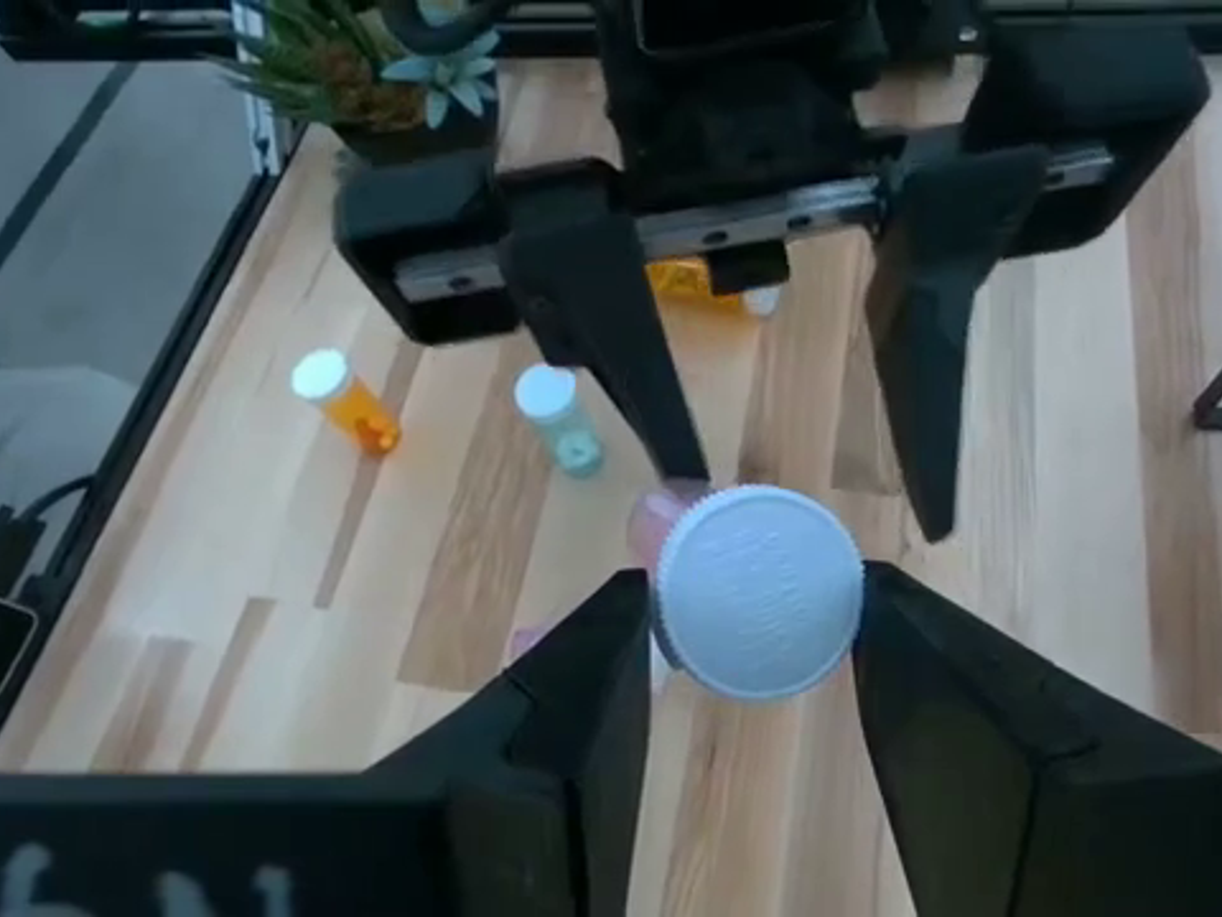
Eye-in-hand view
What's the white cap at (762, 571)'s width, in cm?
2.4

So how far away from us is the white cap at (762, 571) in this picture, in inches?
3.8

